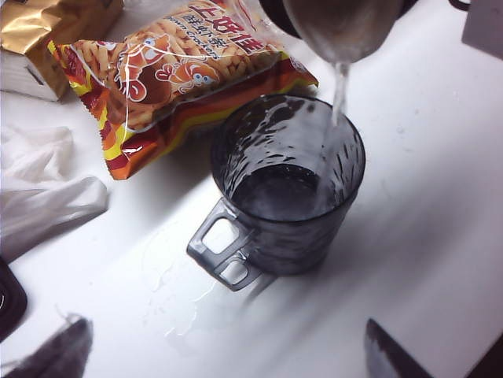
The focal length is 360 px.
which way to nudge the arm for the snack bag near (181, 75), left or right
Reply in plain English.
To reach the snack bag near (181, 75), the hand has to go left.
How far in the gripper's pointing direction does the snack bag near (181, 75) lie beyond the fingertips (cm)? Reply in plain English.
The approach-axis offset between the TCP and the snack bag near (181, 75) is 18.9 cm.
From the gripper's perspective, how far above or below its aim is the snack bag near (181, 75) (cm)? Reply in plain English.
From the hand camera's perspective, the snack bag near (181, 75) is offset from the gripper centerline by 2.9 cm up.
